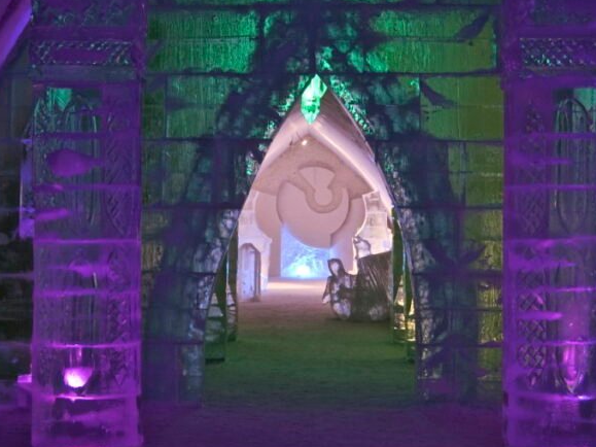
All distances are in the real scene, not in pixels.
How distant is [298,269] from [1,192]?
1426 centimetres

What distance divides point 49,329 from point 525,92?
2.55 meters

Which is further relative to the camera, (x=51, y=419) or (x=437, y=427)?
(x=437, y=427)

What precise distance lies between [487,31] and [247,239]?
11.6 m

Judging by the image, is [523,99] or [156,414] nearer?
[523,99]

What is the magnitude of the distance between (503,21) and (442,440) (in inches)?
105

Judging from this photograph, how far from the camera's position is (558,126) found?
4.74 meters

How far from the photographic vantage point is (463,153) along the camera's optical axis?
718 cm

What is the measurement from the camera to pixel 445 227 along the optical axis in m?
7.15

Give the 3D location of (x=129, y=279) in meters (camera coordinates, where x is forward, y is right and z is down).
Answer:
(4.86, -0.82, 0.27)

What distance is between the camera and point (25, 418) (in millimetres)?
6876

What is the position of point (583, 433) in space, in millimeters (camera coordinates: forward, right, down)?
(4707, 1351, 993)

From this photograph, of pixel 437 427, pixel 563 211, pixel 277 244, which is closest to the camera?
pixel 563 211

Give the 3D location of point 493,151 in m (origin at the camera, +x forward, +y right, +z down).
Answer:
(7.17, 1.40, -0.51)

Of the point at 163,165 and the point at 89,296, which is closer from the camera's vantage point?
the point at 89,296

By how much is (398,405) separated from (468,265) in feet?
3.77

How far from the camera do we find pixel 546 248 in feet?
15.7

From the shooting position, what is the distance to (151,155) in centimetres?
717

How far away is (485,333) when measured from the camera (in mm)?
7090

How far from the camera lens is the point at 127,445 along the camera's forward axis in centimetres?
485

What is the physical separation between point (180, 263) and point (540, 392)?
10.3 ft

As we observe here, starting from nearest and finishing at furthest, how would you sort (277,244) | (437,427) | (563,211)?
(563,211) < (437,427) < (277,244)

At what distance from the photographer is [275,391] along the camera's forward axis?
7862mm
